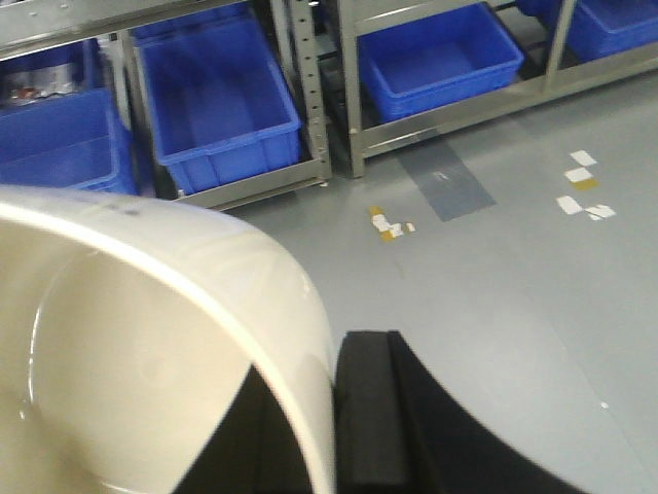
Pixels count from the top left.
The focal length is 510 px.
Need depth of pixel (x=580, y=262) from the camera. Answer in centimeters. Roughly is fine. 130
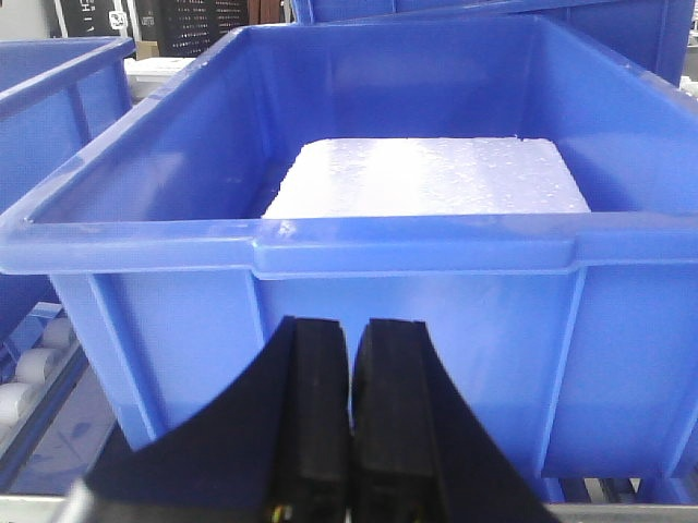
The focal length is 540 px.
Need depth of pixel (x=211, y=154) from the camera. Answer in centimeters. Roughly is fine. 46
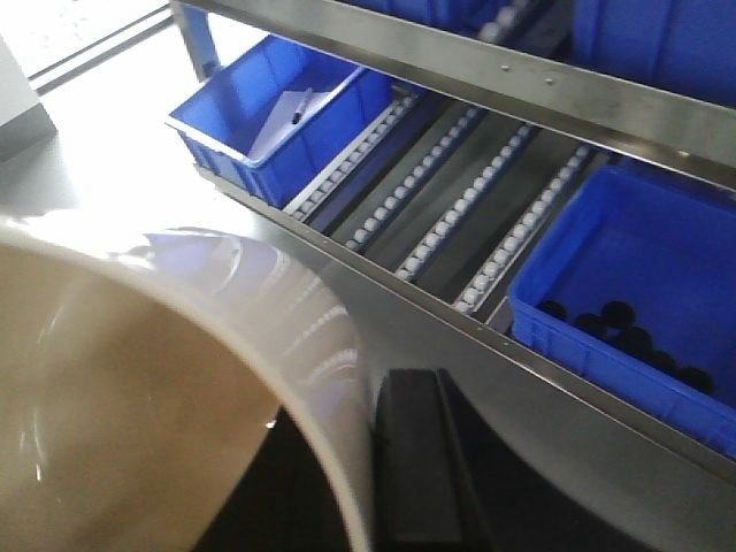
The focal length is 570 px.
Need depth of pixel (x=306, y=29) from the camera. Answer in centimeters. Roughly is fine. 88
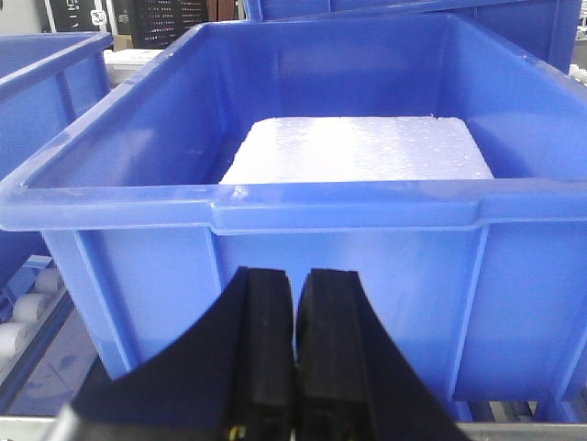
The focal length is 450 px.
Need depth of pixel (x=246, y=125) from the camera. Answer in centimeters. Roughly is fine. 68
